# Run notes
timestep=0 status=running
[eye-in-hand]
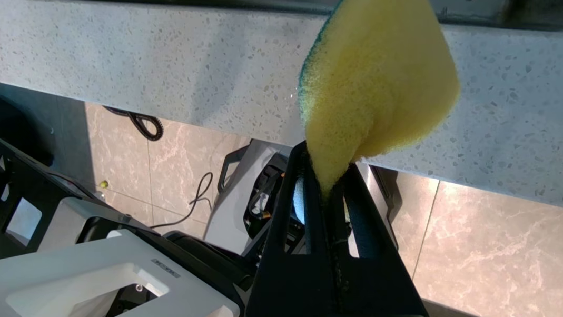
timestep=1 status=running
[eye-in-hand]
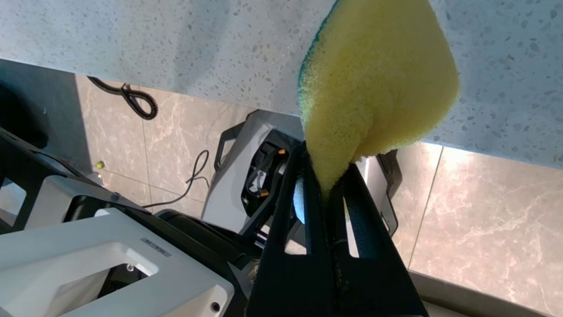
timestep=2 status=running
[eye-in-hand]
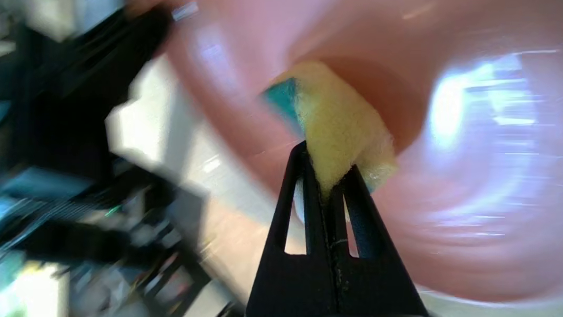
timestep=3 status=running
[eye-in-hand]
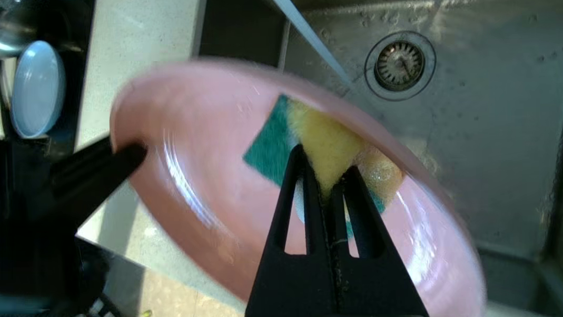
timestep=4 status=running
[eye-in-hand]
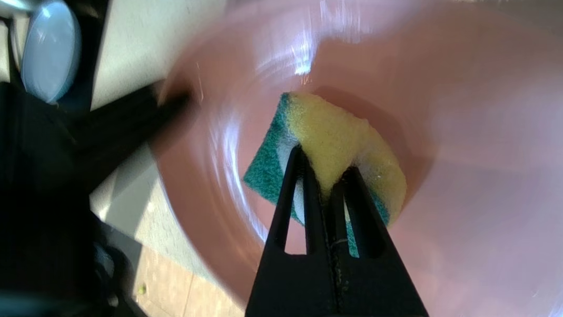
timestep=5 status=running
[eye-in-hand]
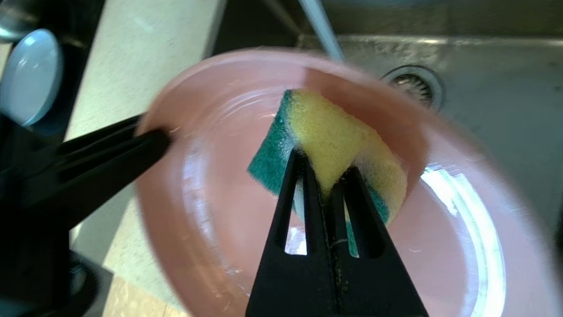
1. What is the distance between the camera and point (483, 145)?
approximately 48.3 centimeters
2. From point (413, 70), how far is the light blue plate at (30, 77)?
approximately 72.2 centimeters
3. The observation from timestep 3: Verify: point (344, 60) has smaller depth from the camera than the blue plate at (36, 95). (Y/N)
Y
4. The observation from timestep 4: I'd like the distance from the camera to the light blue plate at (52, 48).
approximately 66.9 centimeters
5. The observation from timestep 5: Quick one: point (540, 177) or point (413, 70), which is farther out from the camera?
point (413, 70)
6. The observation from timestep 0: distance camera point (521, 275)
approximately 104.4 centimeters
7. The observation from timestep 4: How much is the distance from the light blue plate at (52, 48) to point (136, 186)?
approximately 36.2 centimeters
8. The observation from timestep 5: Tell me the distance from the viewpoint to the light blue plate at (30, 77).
approximately 67.8 centimeters
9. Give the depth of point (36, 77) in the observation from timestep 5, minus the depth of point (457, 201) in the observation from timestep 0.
-41.0 centimeters
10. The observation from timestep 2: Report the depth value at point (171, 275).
approximately 60.9 centimeters
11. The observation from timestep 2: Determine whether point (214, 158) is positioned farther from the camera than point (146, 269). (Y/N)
N
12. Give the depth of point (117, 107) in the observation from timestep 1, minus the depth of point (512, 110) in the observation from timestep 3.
114.7 centimeters
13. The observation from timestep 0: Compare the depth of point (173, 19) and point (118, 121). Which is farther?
point (118, 121)
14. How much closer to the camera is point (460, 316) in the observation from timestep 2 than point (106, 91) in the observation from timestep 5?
30.0 centimeters
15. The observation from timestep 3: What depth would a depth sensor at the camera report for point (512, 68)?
approximately 46.1 centimeters
